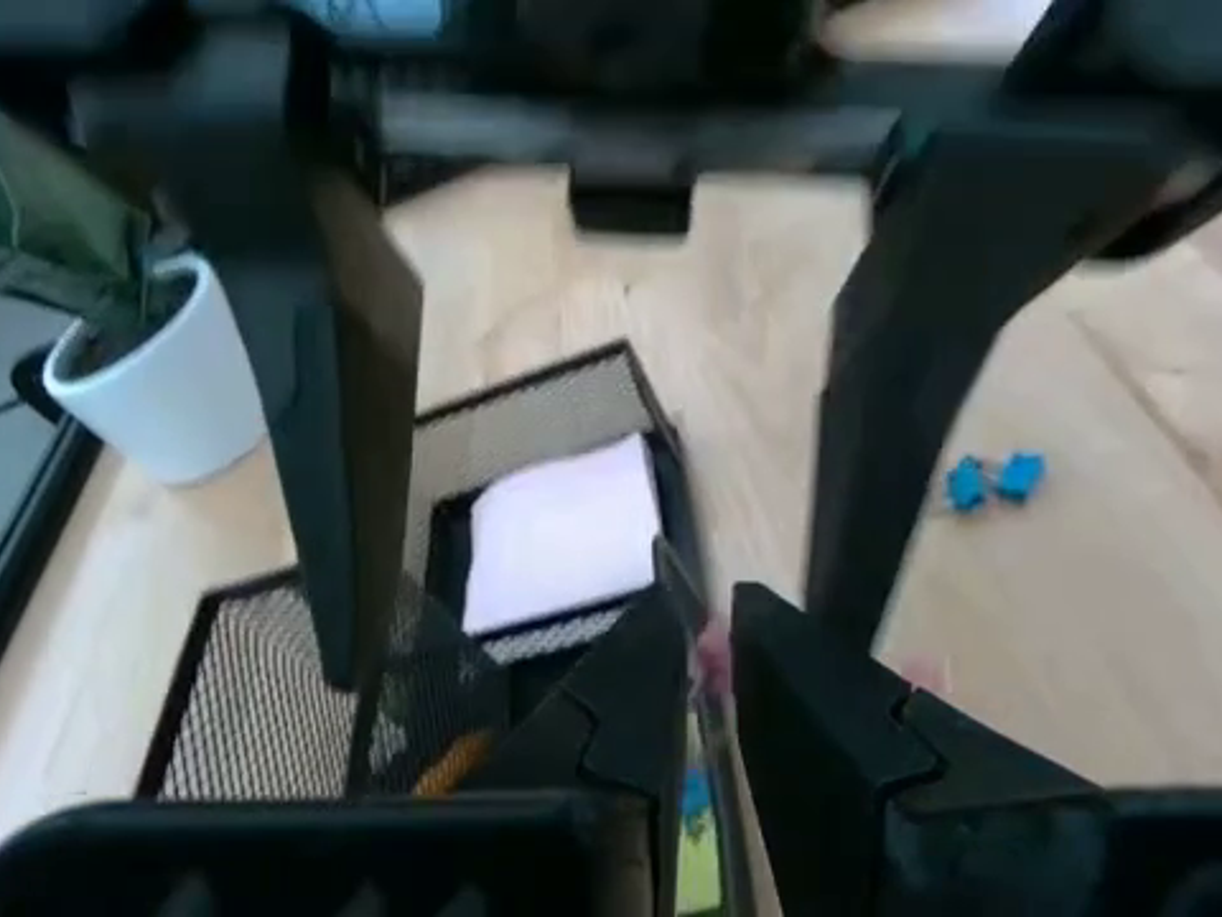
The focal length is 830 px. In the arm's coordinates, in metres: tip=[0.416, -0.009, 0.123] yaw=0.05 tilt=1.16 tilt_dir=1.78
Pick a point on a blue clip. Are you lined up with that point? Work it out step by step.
Blue clip: pixel (1027, 467)
Spot straight below the gripper: (854, 906)
Error right in the image ≈ 0.076 m
Error up in the image ≈ 0.112 m
Image right, in the arm's axes = (cos(yaw), sin(yaw)) = (cos(0.05), sin(0.05)) = (0.999, 0.050)
Image up, in the arm's axes = (-sin(yaw), cos(yaw)) = (-0.050, 0.999)
Move = error right · image right + error up · image up = 0.076 · (0.999, 0.050) + 0.112 · (-0.050, 0.999) = (0.070, 0.116) m
Goal = tip + move = (0.416, -0.009) + (0.070, 0.116) = (0.486, 0.107) m
Length of the move = √(0.070² + 0.116²) = 0.135 m
Lined up (within 0.02 m)? 0.135 ≥ 0.02, so no
